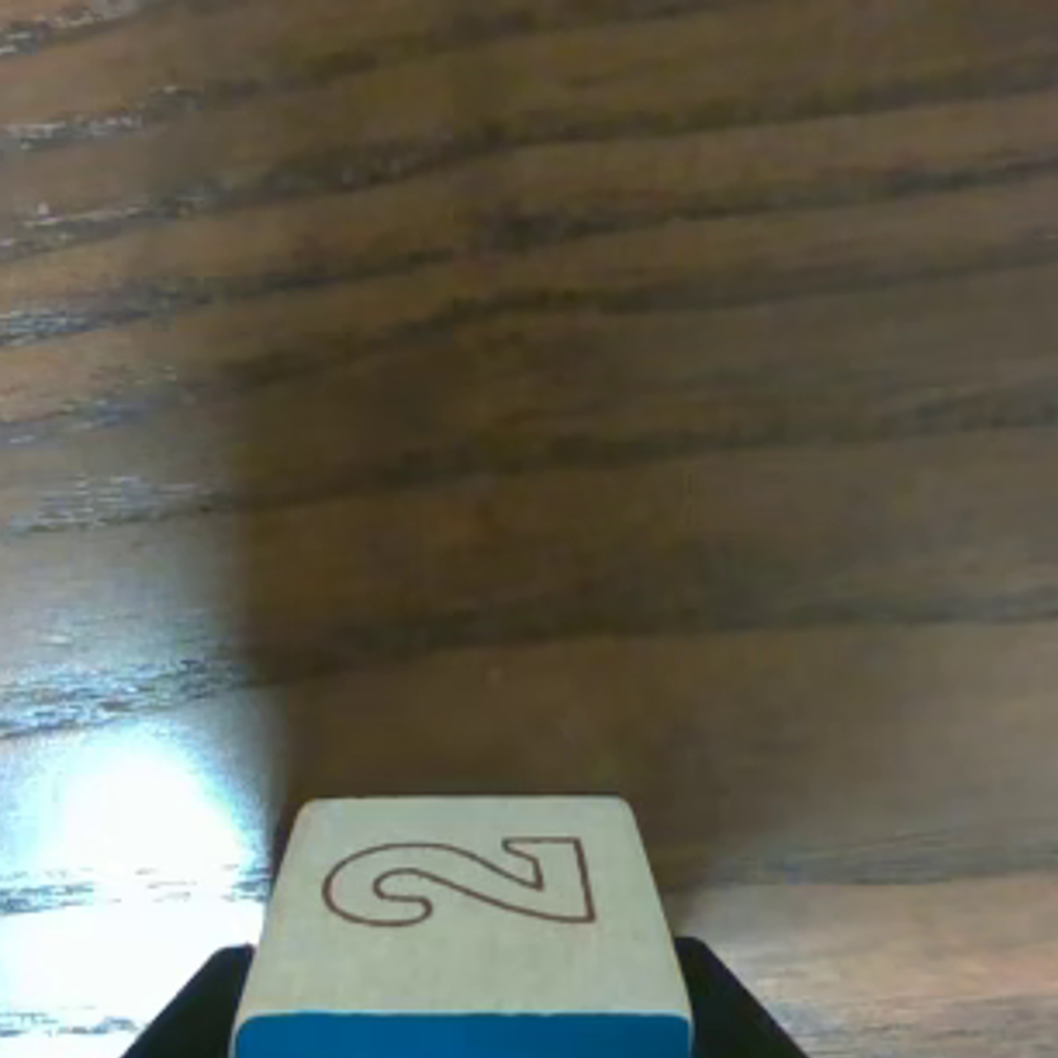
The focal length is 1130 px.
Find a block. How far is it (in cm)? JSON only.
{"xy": [465, 1014], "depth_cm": 6.9}
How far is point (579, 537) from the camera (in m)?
0.09
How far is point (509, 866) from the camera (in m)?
0.09
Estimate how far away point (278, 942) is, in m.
0.08
